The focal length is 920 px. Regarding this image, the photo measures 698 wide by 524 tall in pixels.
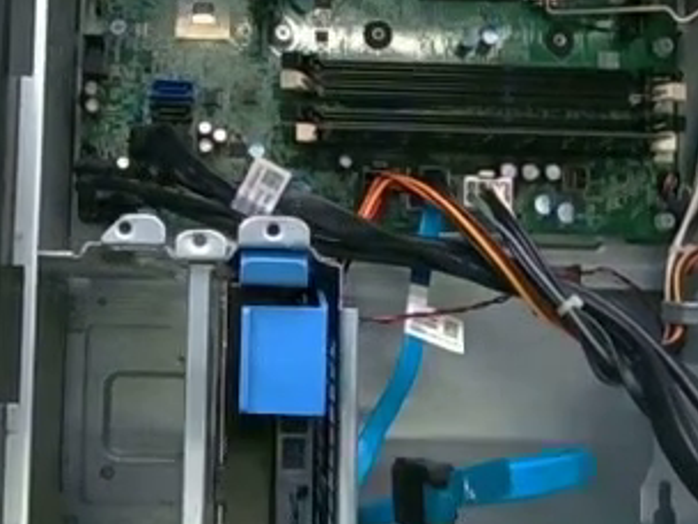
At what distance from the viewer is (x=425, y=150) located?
36.4 cm

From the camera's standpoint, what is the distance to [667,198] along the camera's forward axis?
37.4 cm

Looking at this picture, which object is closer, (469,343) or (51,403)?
(51,403)

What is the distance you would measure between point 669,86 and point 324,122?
0.444 feet

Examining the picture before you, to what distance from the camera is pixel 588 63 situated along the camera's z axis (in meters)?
0.381

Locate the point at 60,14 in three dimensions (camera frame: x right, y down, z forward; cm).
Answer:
(-10.2, -8.8, 31.5)

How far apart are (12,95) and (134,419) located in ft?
0.630

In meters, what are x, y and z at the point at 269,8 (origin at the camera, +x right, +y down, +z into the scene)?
(-0.032, -0.103, 0.368)

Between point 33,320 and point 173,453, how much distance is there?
0.572 feet

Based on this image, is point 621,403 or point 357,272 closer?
point 357,272

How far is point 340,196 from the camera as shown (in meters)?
0.366

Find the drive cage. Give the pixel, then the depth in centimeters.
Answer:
(113, 447), 36.6 centimeters

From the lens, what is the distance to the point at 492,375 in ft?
1.272

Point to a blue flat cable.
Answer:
(481, 486)

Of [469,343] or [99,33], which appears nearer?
[99,33]

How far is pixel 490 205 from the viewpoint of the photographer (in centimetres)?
33.9

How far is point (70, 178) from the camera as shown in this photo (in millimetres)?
348

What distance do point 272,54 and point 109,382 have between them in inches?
5.87

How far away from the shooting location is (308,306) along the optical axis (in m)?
0.224
